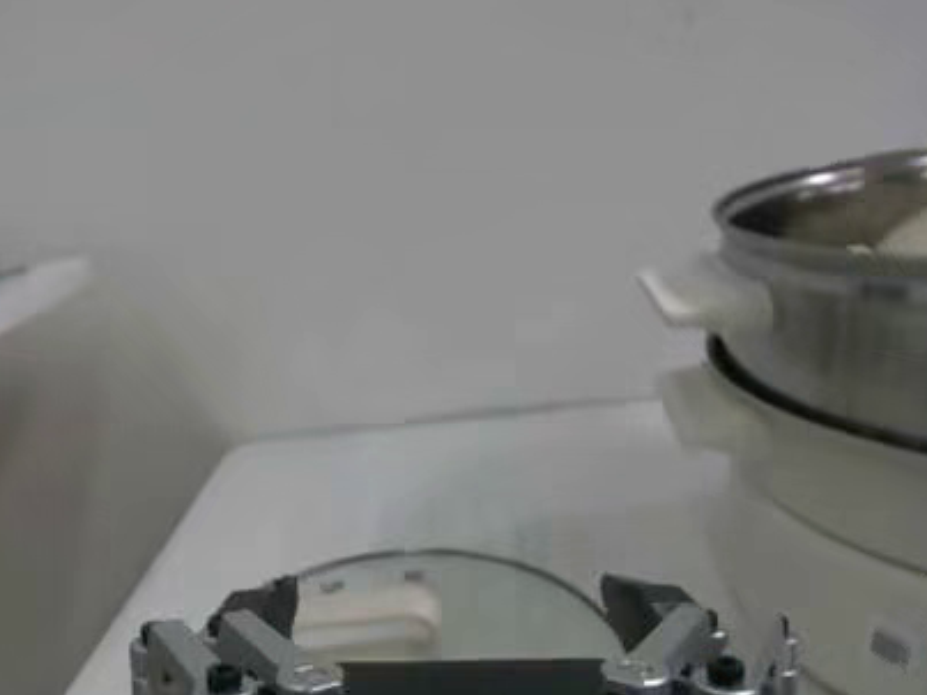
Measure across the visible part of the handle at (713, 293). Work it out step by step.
Real size ≈ 5.3 cm
Edge pixels: (649, 293), (769, 293)
Size in pixels = 769 - 649 = 120 px
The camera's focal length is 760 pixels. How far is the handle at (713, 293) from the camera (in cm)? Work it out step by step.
Depth = focal length × real size / size in pixels = 760 × 5.3 / 120 = 33.6 cm
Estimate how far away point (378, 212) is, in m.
0.67
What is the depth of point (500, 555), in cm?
51.5
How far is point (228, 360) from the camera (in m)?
0.73
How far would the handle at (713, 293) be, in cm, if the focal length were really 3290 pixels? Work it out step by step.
Depth = focal length × real size / size in pixels = 3290 × 5.3 / 120 = 145.3 cm
